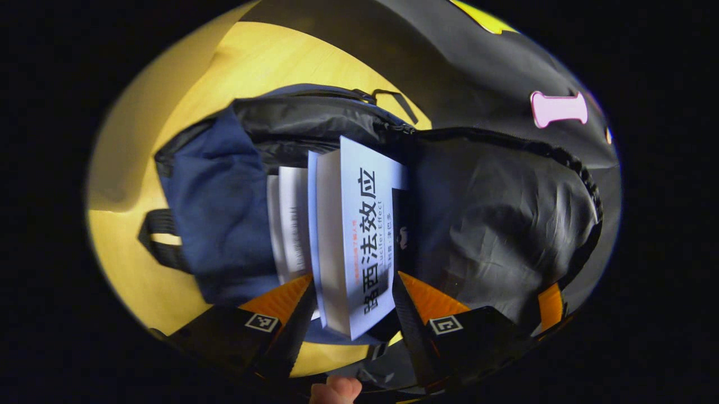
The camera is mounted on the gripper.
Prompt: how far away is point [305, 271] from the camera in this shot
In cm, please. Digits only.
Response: 13.7

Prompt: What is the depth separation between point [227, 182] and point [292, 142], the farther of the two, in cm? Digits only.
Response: 2.9

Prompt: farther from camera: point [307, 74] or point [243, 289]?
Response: point [307, 74]

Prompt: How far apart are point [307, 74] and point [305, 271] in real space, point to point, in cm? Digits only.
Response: 31.7

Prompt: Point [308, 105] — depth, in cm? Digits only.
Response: 13.4

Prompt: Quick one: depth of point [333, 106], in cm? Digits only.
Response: 14.4

